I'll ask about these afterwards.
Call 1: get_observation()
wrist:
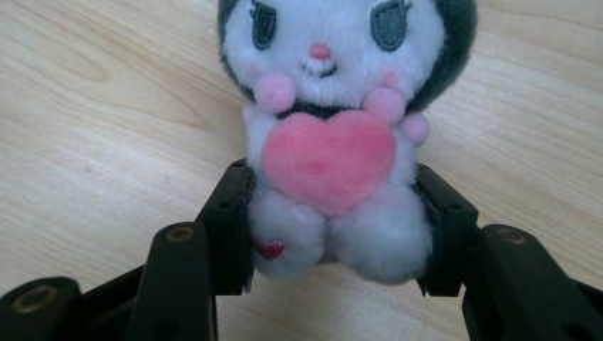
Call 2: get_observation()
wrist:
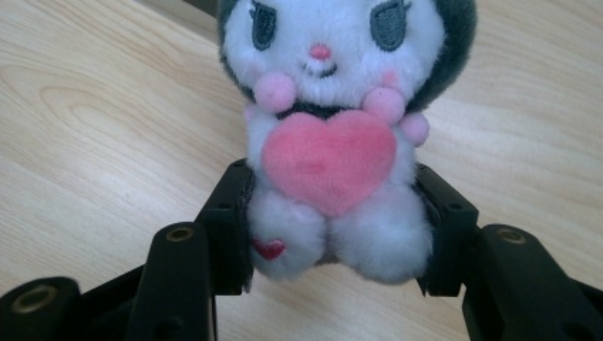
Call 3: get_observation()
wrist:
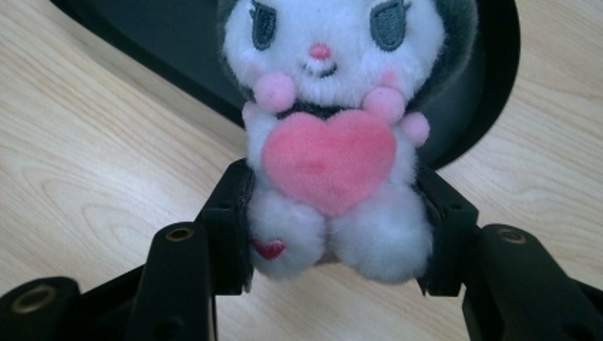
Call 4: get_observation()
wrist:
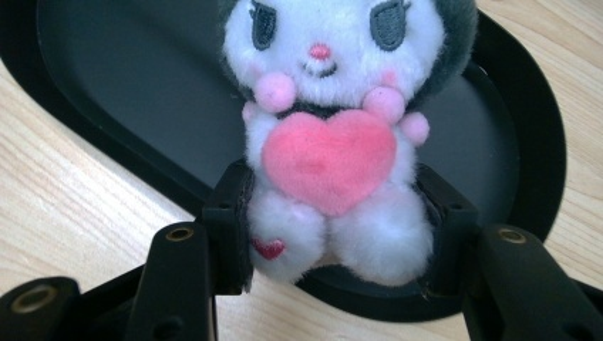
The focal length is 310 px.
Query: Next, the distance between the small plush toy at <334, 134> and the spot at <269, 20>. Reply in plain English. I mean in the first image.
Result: Best guess: 2.8 cm.
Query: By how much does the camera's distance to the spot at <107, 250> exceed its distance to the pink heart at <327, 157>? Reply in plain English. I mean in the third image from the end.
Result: The spot at <107, 250> is farther by 12.6 cm.
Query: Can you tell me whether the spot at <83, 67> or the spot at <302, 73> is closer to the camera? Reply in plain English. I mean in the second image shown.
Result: The spot at <302, 73>, it seems.
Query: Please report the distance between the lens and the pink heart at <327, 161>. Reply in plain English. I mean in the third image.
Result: Approximately 6.2 cm.
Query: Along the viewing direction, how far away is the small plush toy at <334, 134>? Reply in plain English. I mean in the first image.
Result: That's 6.1 cm.
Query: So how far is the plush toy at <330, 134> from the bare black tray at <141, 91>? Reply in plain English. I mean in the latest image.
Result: Looks like 14.7 cm.
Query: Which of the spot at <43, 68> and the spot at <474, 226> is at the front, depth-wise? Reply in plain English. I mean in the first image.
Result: The spot at <474, 226> is closer.
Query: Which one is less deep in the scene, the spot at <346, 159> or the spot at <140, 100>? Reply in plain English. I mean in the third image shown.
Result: The spot at <346, 159> is closest.
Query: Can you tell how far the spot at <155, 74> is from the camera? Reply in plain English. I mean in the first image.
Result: Looks like 13.2 cm.
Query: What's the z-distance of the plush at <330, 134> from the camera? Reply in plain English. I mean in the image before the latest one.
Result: I'd estimate 6.2 cm.
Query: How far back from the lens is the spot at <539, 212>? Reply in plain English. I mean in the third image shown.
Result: 18.4 cm from the camera.
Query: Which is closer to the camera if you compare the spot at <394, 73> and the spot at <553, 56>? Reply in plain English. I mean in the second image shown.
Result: The spot at <394, 73>.
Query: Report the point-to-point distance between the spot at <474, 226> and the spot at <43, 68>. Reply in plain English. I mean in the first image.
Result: Roughly 17.2 cm.
